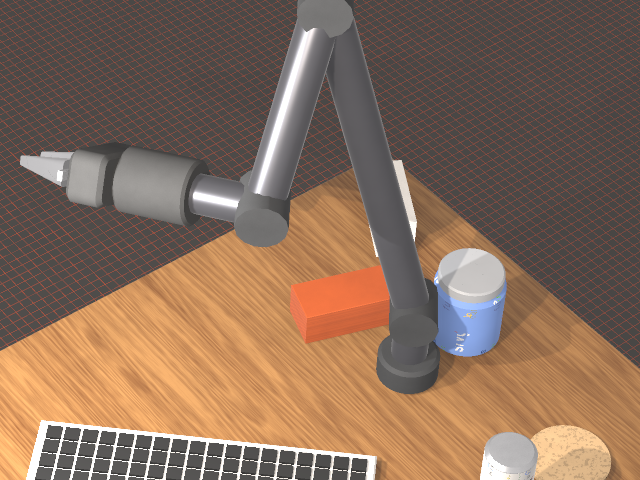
the jar breadth ... 0.07 m
physical length of the jar ... 0.12 m
the coaster camera depth ... 2.29 m
